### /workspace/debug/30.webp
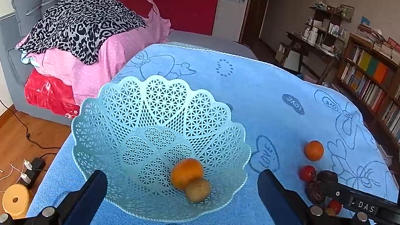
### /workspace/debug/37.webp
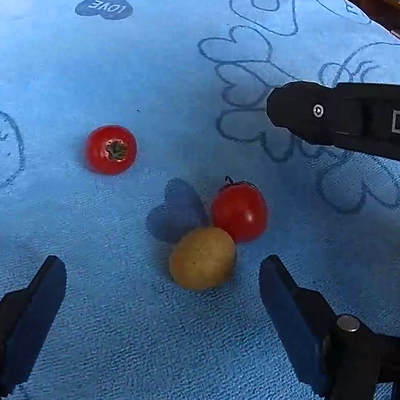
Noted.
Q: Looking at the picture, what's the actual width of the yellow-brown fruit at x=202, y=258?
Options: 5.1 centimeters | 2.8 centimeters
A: 2.8 centimeters
